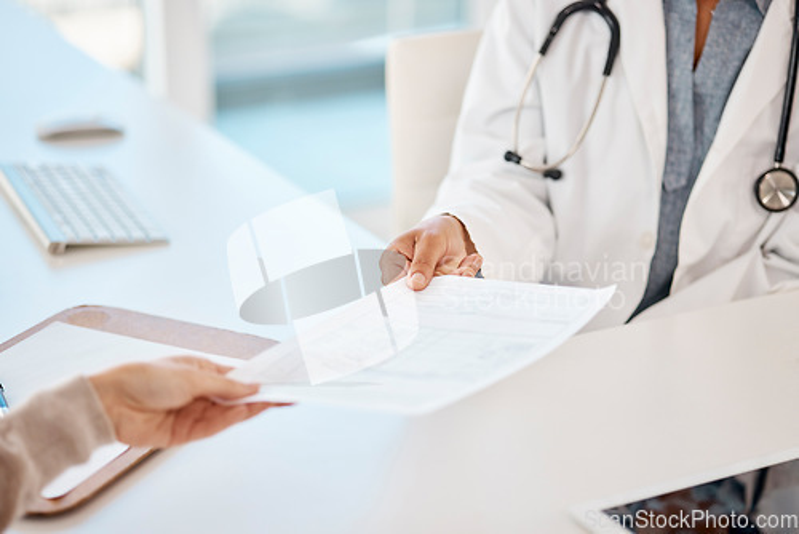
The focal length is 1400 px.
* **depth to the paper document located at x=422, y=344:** 48 in
